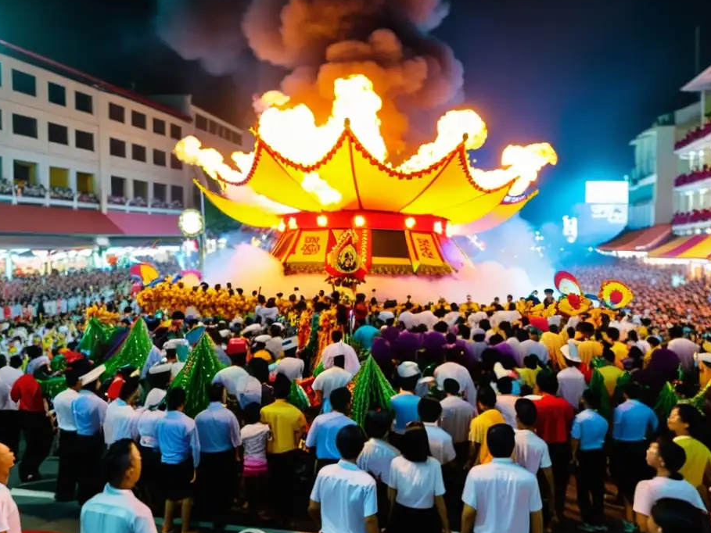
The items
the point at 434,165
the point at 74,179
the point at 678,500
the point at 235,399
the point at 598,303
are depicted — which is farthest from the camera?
the point at 74,179

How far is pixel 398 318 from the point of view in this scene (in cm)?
1112

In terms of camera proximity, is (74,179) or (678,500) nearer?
(678,500)

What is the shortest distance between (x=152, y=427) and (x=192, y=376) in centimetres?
129

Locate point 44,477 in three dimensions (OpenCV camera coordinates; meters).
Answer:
(-3.65, 2.48, 7.04)

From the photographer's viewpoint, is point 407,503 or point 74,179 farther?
point 74,179

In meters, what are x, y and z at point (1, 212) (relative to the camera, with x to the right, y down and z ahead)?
(-14.44, -2.19, 24.43)

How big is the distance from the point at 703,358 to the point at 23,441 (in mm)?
8939

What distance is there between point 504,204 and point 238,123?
3401 cm

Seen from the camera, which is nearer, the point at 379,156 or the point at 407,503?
the point at 407,503

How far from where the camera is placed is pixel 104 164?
33.2 metres

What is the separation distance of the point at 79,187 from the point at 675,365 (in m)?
31.2

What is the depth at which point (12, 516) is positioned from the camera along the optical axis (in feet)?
11.6

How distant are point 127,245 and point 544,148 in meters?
24.6

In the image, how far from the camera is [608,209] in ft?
171

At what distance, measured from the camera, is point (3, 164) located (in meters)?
26.2

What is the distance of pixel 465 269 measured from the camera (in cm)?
2045

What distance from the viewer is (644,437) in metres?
5.58

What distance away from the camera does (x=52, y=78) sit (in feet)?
96.4

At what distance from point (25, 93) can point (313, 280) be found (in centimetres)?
1882

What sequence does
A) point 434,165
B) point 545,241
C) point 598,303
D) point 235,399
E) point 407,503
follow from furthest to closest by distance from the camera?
point 545,241, point 434,165, point 598,303, point 235,399, point 407,503

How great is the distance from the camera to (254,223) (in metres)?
22.5

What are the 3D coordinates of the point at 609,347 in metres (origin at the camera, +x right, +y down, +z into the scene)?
(3.43, 1.09, 8.09)
